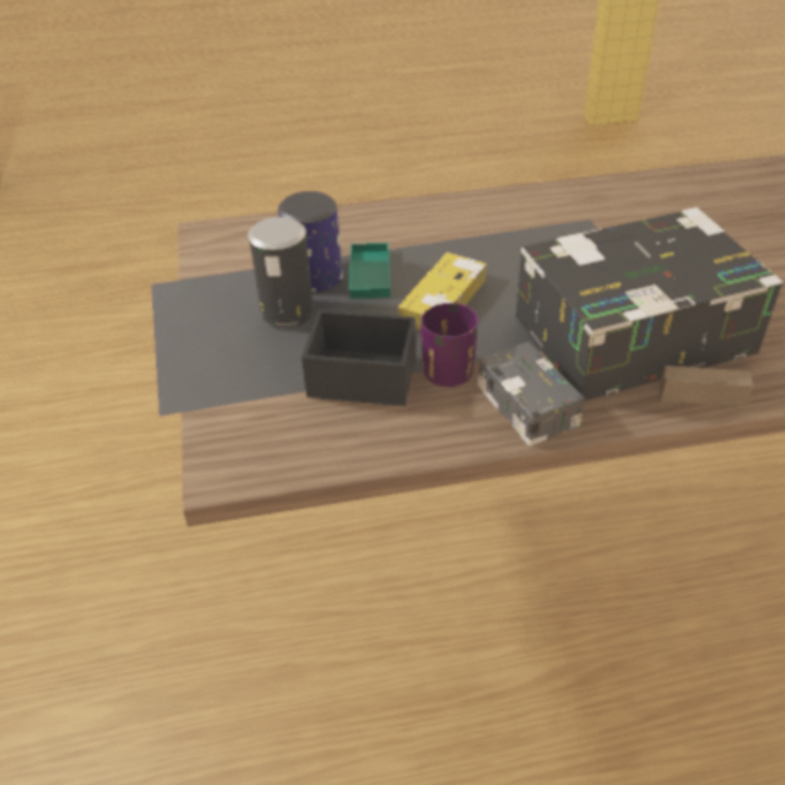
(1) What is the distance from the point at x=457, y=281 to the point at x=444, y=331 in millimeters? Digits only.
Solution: 112
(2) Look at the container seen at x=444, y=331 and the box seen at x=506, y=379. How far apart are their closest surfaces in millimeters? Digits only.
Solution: 12
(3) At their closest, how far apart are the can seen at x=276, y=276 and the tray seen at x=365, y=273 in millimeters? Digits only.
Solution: 49
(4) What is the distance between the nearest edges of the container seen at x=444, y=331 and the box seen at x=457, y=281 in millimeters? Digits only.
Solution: 32
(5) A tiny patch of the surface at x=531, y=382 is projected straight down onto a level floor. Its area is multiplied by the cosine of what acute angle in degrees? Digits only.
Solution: 0
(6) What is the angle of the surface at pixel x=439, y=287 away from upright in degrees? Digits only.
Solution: 90
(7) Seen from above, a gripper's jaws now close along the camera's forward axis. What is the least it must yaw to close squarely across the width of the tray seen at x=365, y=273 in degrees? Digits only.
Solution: 89
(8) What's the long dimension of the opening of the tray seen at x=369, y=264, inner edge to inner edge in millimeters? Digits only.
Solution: 102
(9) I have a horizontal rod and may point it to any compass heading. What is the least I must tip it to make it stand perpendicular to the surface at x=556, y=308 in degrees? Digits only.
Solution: 0
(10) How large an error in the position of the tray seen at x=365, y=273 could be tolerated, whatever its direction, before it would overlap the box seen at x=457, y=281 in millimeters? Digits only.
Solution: 35
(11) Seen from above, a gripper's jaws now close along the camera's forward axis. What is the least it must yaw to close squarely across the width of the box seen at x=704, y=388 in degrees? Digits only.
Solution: 8
